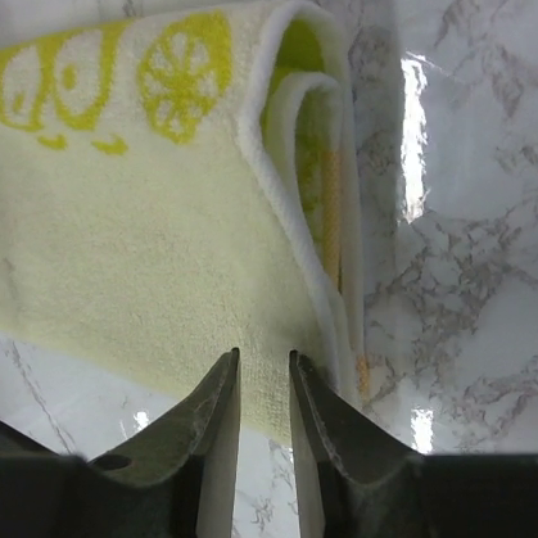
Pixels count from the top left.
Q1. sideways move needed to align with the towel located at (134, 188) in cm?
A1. left 4.1 centimeters

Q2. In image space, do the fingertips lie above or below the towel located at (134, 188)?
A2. below

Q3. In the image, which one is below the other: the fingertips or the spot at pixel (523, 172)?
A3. the fingertips

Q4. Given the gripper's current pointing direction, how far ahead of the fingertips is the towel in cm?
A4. 4.9 centimeters

